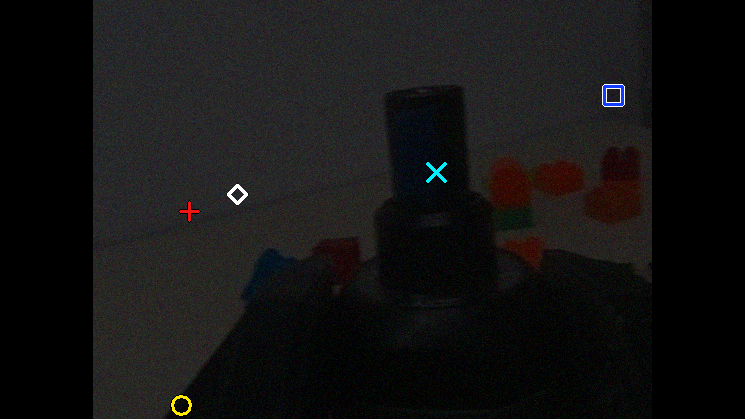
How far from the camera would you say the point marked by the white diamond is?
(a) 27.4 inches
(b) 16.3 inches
(a) 27.4 inches
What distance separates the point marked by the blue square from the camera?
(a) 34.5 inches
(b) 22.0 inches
(a) 34.5 inches
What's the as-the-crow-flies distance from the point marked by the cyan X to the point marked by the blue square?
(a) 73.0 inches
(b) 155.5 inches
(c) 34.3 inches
(c) 34.3 inches
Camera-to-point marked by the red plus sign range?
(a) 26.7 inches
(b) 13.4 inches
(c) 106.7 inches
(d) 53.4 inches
(a) 26.7 inches
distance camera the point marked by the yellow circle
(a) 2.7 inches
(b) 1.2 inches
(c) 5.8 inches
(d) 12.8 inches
(a) 2.7 inches
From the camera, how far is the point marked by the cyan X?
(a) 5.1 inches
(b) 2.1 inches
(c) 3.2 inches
(c) 3.2 inches
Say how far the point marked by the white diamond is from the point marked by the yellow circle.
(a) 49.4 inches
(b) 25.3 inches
(b) 25.3 inches
